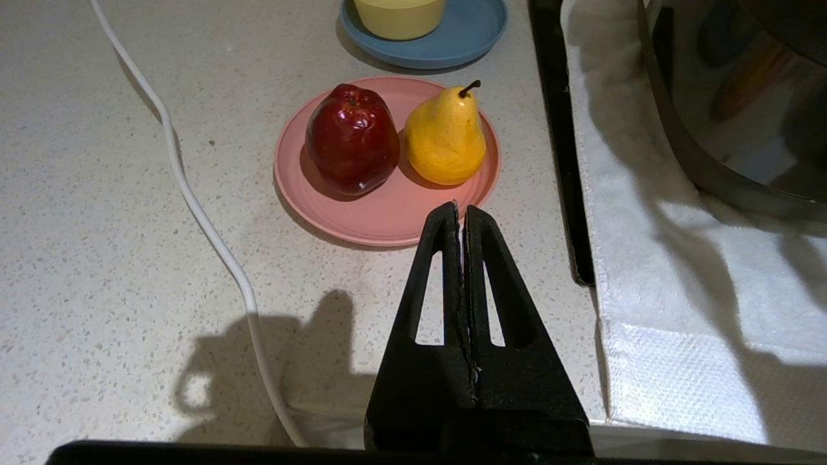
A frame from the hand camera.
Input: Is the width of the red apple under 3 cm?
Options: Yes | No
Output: No
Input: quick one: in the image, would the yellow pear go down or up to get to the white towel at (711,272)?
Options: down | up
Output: down
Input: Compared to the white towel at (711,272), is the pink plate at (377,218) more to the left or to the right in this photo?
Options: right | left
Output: left
